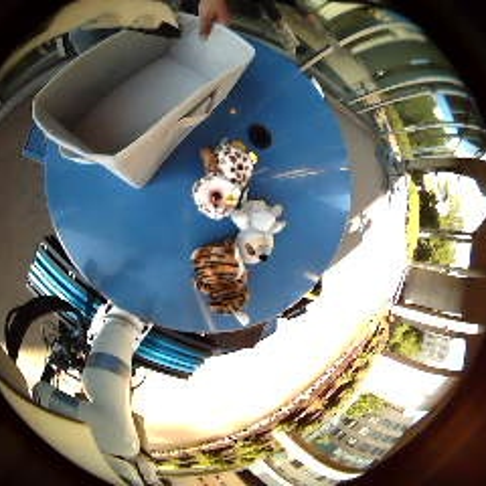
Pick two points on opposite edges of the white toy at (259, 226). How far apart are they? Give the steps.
Physical size ≈ 13.2 cm
Edges: (255, 201), (265, 259)
Apparent size = √((265 − 255)² + (259 − 201)²) = 59 px
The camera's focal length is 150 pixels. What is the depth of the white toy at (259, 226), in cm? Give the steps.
Depth = focal length × physical size / apparent size = 150 × 13.2 / 59 = 33.6 cm
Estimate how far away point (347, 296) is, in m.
2.346
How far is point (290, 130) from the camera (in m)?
0.428
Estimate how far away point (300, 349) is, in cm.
189.1
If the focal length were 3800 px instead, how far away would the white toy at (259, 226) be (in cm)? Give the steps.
Depth = focal length × physical size / apparent size = 3800 × 13.2 / 59 = 850.2 cm
